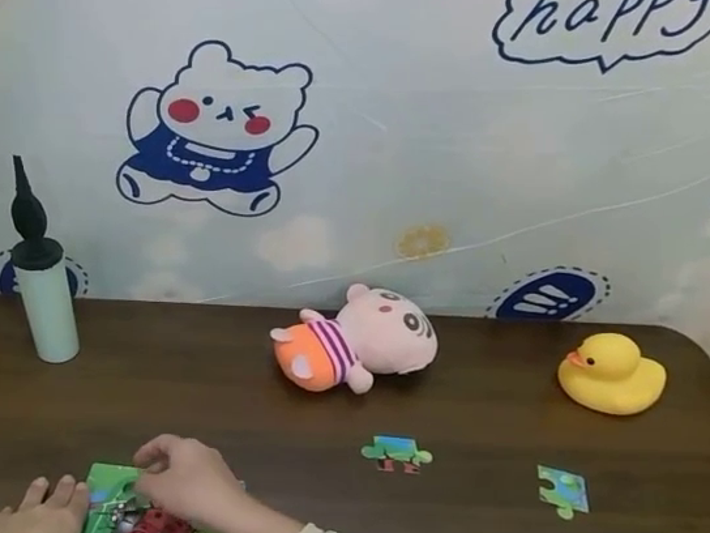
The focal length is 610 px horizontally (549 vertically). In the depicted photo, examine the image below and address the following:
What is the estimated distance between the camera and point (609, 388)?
73.1 cm

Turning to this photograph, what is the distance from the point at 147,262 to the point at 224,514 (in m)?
0.40

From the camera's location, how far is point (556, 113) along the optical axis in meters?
0.62

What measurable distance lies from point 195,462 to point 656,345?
64.0cm

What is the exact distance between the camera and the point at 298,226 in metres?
0.70

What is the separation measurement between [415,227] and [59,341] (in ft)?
1.40

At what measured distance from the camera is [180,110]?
1.859 ft

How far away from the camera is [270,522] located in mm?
420

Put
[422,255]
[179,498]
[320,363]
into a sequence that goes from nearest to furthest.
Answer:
[179,498]
[320,363]
[422,255]

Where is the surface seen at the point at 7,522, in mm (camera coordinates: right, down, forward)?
(-266, 222, 432)

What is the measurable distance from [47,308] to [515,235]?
20.83 inches

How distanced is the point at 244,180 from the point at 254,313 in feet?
0.79

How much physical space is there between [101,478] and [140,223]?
0.31 meters

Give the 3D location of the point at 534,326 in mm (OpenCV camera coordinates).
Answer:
(233, 89, 890)

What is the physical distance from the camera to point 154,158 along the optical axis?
60.2 cm

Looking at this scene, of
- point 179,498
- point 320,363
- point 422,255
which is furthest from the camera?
point 422,255

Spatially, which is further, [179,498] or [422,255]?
[422,255]

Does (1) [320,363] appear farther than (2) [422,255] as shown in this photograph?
No

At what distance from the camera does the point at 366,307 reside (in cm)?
71.1

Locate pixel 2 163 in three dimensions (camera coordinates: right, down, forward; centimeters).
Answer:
(-37.1, -12.3, 59.3)

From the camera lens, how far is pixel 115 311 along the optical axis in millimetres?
766

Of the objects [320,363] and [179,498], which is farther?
[320,363]

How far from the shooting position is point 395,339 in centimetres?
68.8
